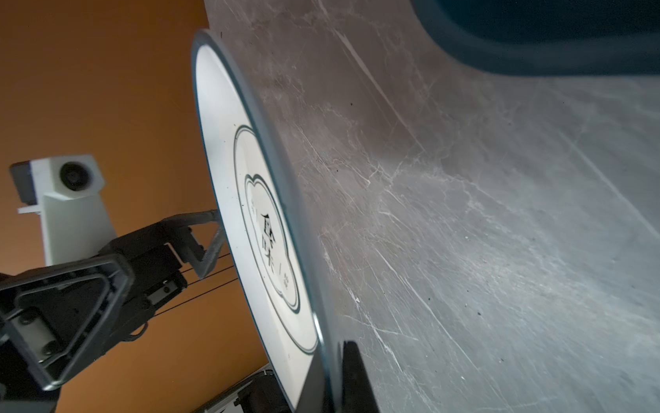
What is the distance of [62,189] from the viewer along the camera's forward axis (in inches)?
8.07

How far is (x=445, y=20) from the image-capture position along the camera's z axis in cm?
8.7

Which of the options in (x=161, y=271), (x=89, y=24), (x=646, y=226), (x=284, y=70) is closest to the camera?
(x=646, y=226)

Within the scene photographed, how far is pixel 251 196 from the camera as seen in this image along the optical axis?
14.6 cm

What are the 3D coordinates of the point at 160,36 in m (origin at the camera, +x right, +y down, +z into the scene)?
(-0.321, -0.303, 0.509)

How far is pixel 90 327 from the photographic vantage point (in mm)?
159

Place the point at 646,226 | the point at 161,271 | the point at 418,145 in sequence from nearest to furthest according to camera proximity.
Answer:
the point at 646,226 → the point at 418,145 → the point at 161,271

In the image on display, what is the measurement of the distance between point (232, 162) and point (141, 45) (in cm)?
52.3

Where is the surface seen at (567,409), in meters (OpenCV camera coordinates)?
(0.145, 0.115, 0.159)

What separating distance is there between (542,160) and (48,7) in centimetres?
69.1

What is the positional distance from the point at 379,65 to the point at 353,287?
23.4 centimetres

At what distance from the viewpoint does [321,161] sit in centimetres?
31.5

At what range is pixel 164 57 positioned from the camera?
0.52m

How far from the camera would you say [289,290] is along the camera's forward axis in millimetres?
134

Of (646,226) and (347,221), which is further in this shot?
(347,221)

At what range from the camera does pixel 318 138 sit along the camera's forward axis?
0.30 m

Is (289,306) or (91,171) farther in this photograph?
(91,171)

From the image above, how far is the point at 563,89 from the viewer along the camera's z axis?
12.2cm

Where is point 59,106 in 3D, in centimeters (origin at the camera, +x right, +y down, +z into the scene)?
(-46.0, -16.0, 46.0)

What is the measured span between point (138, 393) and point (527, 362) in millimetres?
816

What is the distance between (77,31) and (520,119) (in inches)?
25.79

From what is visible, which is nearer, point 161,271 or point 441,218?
point 441,218

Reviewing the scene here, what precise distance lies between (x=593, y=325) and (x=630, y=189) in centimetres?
7.0
